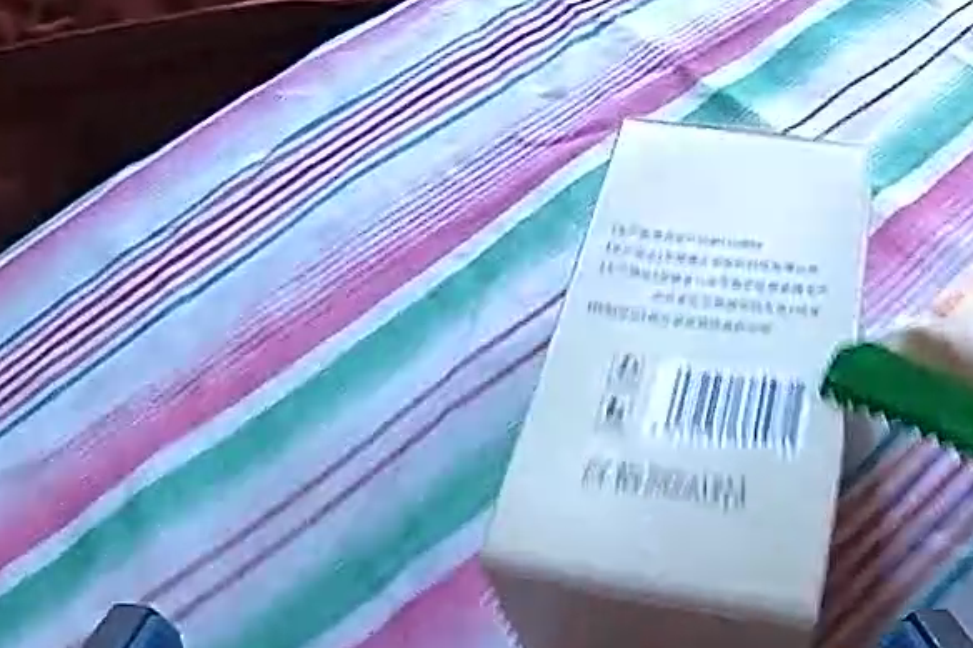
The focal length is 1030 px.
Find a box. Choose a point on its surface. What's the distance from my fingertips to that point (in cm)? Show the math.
Where the fingertips would meet: at (527, 605), depth ≈ 13.1 cm
Box: at (658, 540), depth ≈ 14.7 cm
Forward = object depth − fingertip depth = 14.7 − 13.1 = 1.6 cm
Right of the fingertips ≈ 1.9 cm
Down from the fingertips ≈ -0.5 cm
Distance = √(forward² + right² + down²) = √(1.6² + 1.9² + (-0.5)²) = 2.5 cm
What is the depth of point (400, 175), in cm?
27.8
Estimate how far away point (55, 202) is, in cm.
35.8
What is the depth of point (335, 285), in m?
0.256
